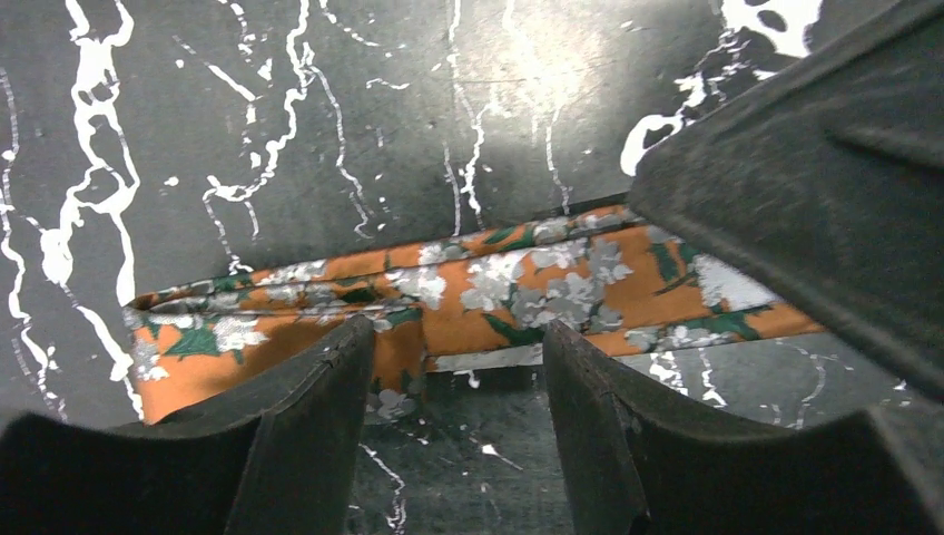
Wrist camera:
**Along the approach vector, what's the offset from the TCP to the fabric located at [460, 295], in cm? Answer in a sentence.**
Ignoring sideways offset, the fabric located at [460, 295] is ahead of the fingertips along the tool axis by 1.2 centimetres.

